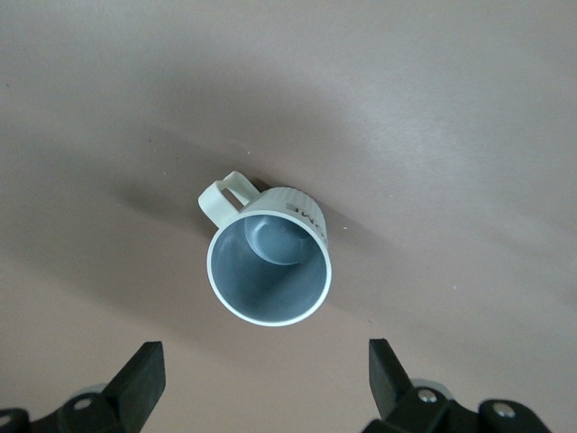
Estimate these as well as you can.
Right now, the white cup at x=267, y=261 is 6.4 in from the gripper tips.
